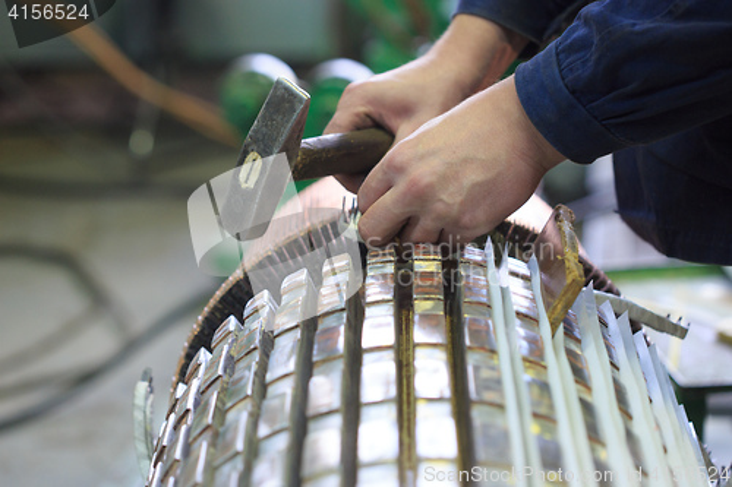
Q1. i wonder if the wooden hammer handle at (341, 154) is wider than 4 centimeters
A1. nope

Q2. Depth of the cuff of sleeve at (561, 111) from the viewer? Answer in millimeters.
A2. about 514 millimeters

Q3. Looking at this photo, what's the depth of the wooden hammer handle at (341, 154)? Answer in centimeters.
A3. about 62 centimeters

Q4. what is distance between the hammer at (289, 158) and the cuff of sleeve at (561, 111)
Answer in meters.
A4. about 0.17 meters

